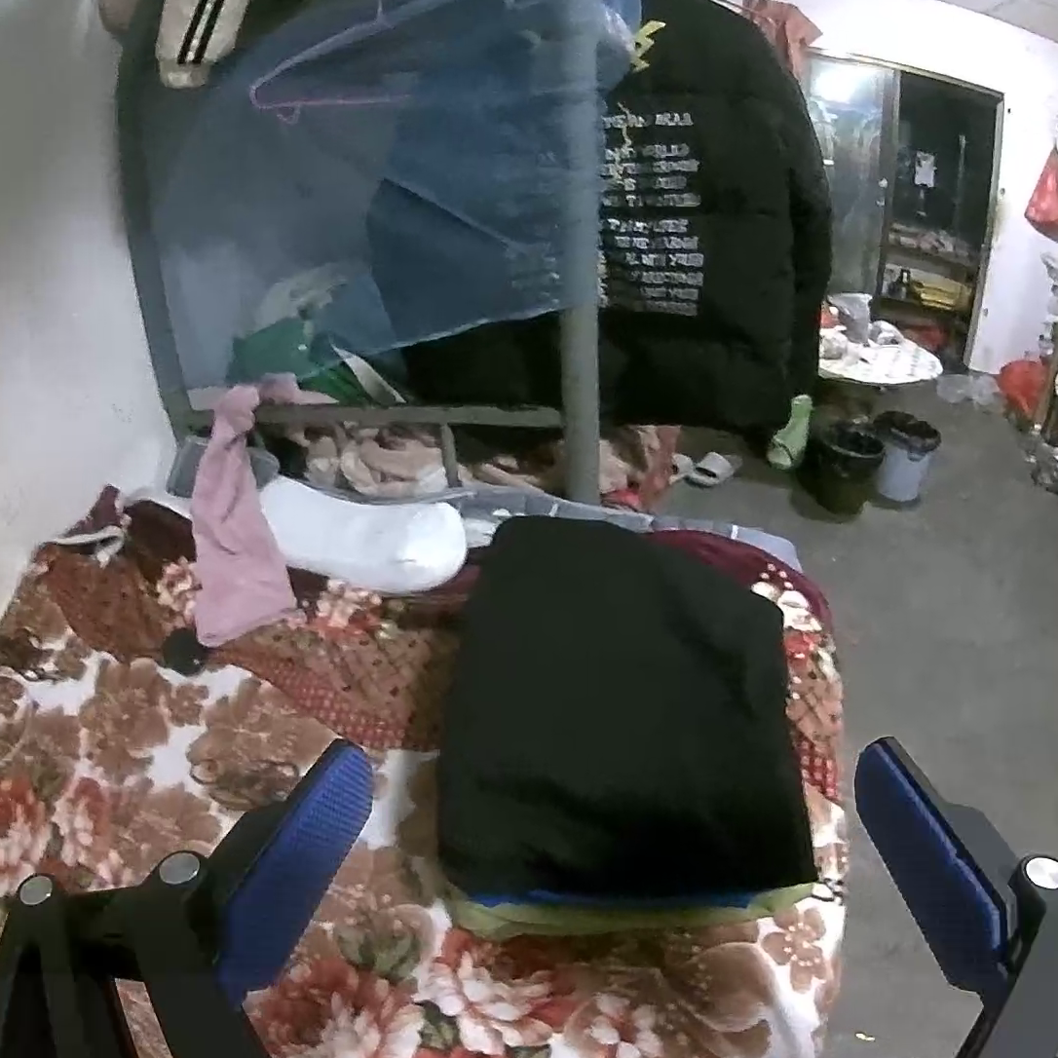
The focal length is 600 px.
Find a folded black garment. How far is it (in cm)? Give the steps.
Pixel: (615, 708)
Opposite edges: (437, 739), (789, 700)
Span in pixels = √((789 - 437)² + (739 - 700)²) = 354 px
Real span ≈ 27.2 cm
Depth = focal length · real span / span in pixels = 600 · 27.2 / 354 = 46.1 cm
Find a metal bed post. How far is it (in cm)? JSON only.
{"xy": [580, 325], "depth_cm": 73.0}
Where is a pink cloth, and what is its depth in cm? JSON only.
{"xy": [238, 521], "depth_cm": 84.0}
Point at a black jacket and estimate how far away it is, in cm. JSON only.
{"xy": [699, 210], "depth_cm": 66.5}
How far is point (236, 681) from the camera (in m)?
0.71
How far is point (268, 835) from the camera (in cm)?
7.6
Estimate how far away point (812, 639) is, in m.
0.70
